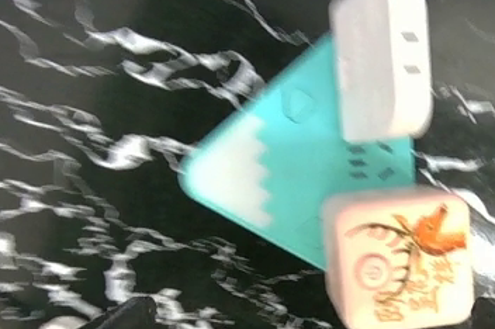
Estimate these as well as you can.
Operator: how far is the white plug located at (x=378, y=16) in front of gripper along the direction its pointing
[a] 21.0cm
[b] 33.9cm
[c] 13.0cm
[d] 54.8cm
Robot: c
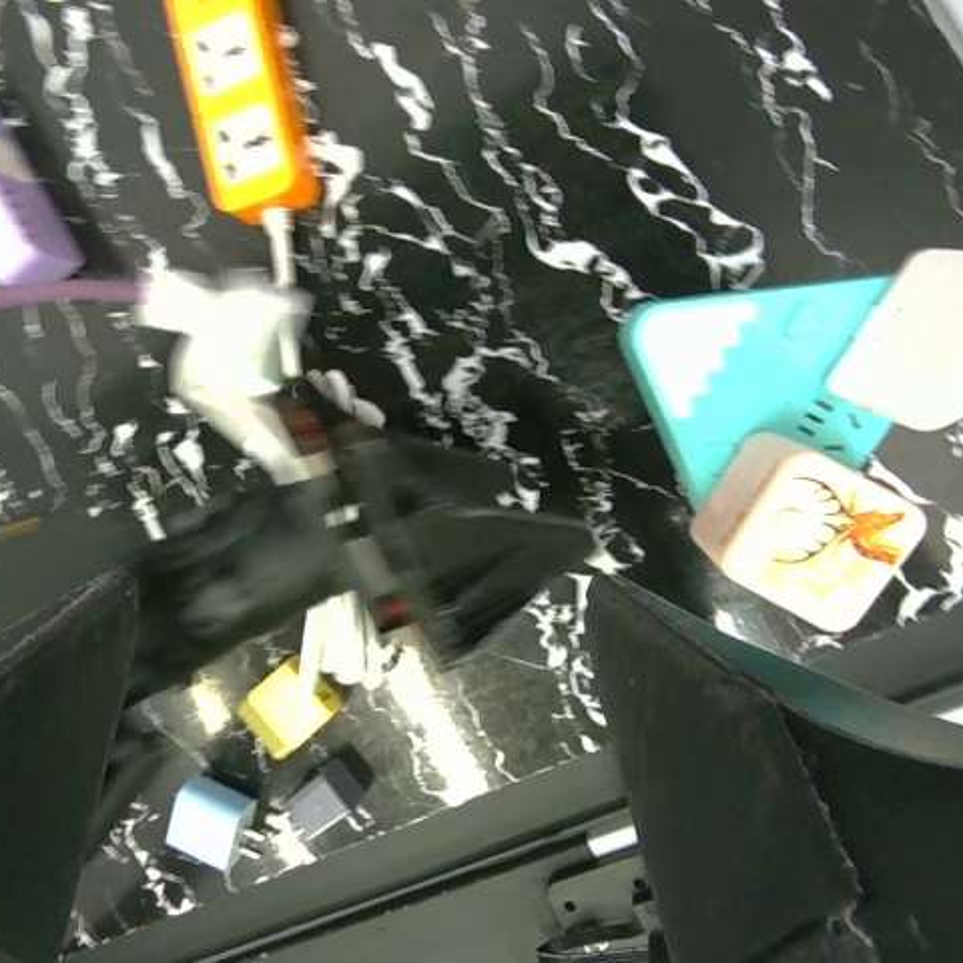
Operator: how far is the white adapter located at (x=803, y=530) in front of gripper along the direction its pointing
[a] 15.6cm
[b] 5.6cm
[c] 9.3cm
Robot: c
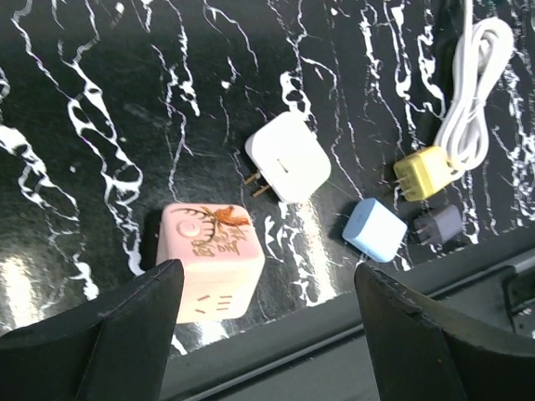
Operator: how far is the pink plug located at (x=212, y=237) in front of gripper along the direction its pointing
[a] 9.9cm
[b] 18.7cm
[c] 2.8cm
[d] 5.3cm
Robot: d
